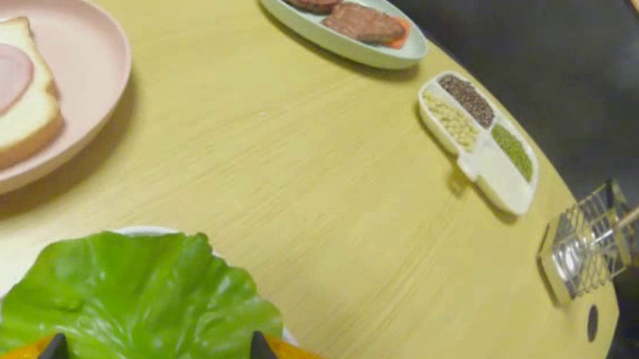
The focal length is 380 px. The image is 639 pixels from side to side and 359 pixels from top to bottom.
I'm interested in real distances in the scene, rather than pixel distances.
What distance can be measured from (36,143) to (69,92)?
53 millimetres

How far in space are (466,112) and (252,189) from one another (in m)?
0.26

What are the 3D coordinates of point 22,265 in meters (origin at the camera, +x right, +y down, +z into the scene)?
(-0.142, 0.050, 0.139)

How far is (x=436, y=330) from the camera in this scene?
0.23m

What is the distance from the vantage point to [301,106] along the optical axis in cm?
29.3

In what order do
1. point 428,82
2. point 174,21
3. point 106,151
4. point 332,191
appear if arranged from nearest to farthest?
1. point 106,151
2. point 332,191
3. point 174,21
4. point 428,82

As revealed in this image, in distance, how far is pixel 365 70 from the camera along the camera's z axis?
36.2cm

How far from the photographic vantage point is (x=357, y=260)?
0.767ft

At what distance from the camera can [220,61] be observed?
0.29m

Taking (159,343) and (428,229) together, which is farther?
(428,229)

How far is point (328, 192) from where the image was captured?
253 mm

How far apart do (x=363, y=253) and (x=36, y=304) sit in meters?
0.19

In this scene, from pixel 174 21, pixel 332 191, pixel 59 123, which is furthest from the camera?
pixel 174 21

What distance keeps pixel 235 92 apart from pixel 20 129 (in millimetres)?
159

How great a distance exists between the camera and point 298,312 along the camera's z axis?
19.9cm

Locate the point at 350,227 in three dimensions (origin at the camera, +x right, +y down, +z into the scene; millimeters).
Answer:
(21, 35, 245)

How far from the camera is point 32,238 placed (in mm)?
149

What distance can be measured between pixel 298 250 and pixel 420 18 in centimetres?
54.8

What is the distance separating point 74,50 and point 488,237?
36.4 cm

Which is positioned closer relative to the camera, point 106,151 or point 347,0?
point 106,151

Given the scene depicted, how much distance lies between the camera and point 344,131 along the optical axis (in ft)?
0.97

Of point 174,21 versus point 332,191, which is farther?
point 174,21

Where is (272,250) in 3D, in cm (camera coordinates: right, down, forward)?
(-2.6, 4.6, 21.3)
